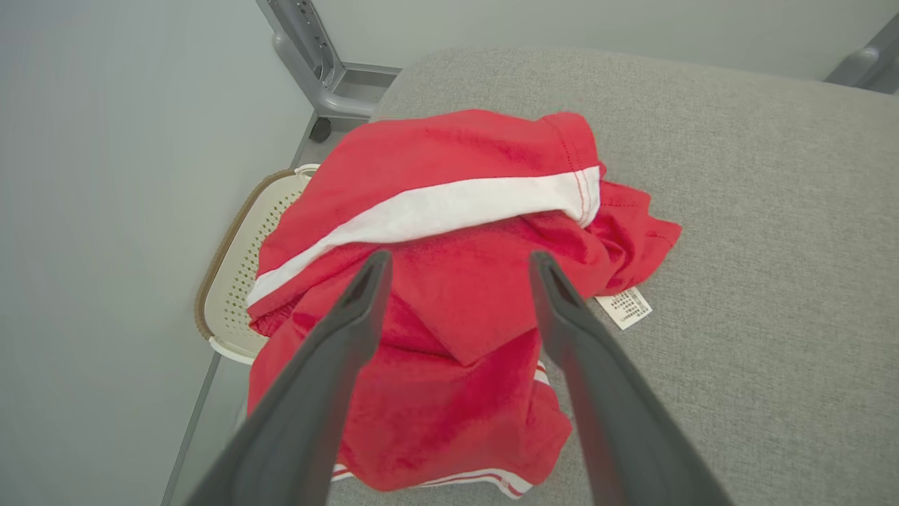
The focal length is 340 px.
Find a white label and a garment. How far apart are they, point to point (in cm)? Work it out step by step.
White label: pixel (626, 306), depth: about 22.9 cm
Garment: pixel (466, 188), depth: about 19.1 cm
Gap across the image: about 13.1 cm
Depth gap = 22.9 - 19.1 = 3.8 cm
Straight-line distance = sqrt(gap across the image^2 + depth gap^2) = sqrt(13.1^2 + 3.8^2) = 13.6 cm
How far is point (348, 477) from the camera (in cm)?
22.2
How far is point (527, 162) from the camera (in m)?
0.200
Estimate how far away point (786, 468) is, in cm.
18.5
